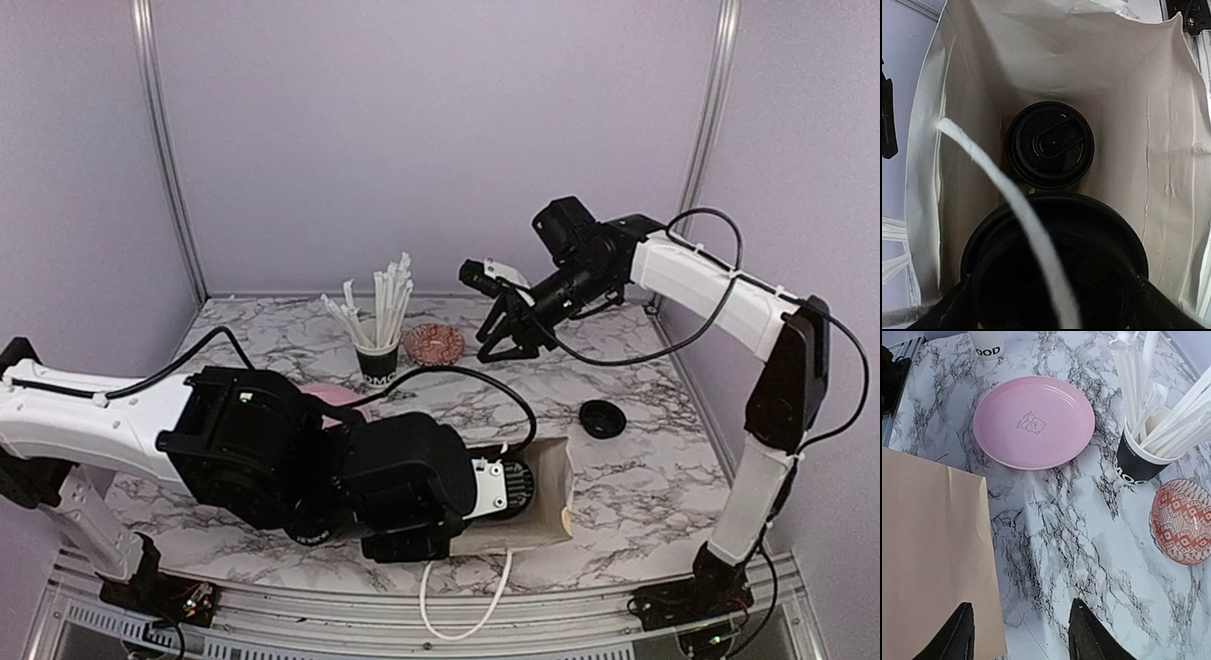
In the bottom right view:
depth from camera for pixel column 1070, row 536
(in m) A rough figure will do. 0.32 m
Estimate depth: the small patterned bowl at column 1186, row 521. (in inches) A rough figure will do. 13 in
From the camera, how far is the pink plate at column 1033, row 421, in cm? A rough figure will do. 39 cm
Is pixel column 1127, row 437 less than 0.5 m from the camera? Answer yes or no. Yes
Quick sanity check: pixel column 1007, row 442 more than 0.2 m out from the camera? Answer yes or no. Yes
